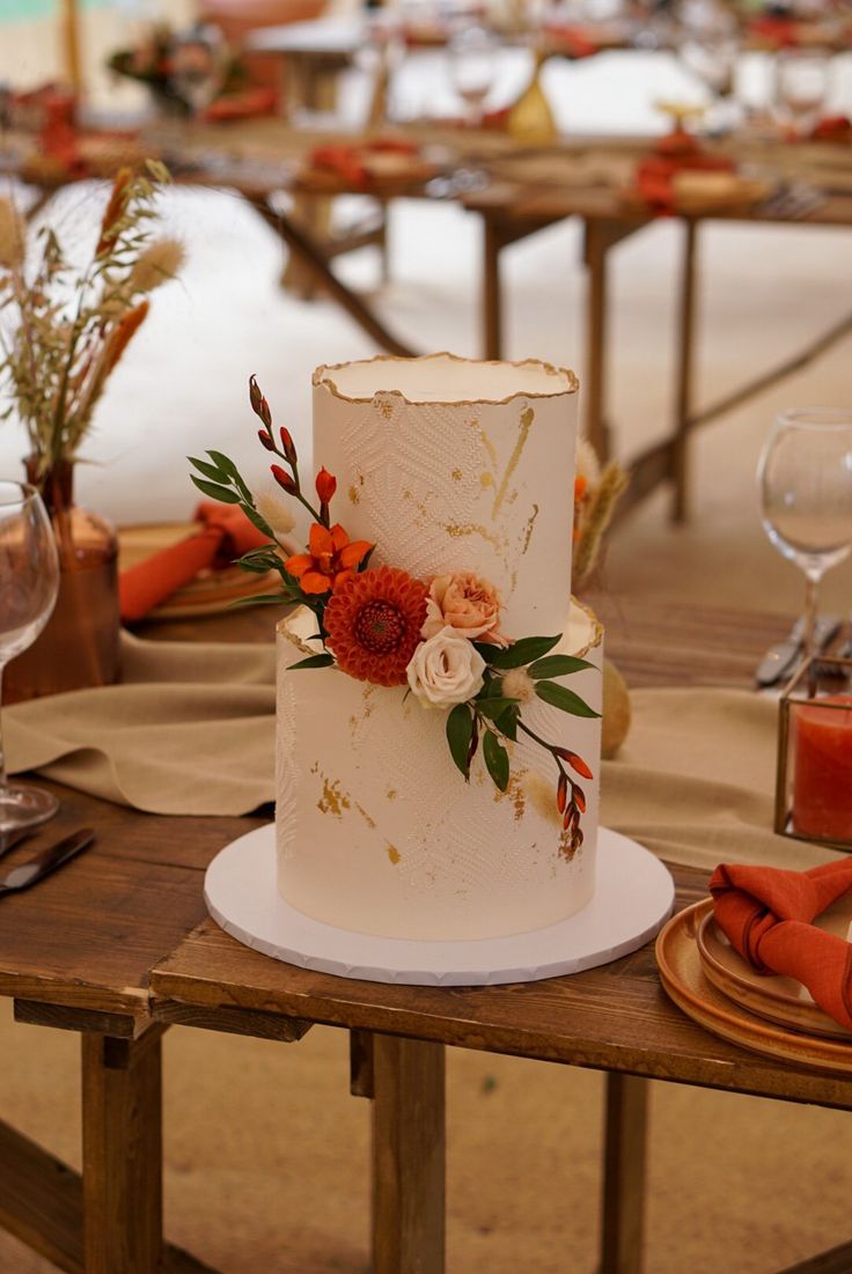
From the burnt orange napkin at <188, 558>, how far is the white fondant cake at <384, 742>? A rough figure will do. Answer: about 0.7 m
What's the spatial distance between the spot at pixel <67, 697> and the wine glass at <474, 70>? A rough figure will do. Answer: about 2.7 m
Okay, the burnt orange napkin at <188, 558> versus the wine glass at <474, 70>: which one's closer to the camera? Answer: the burnt orange napkin
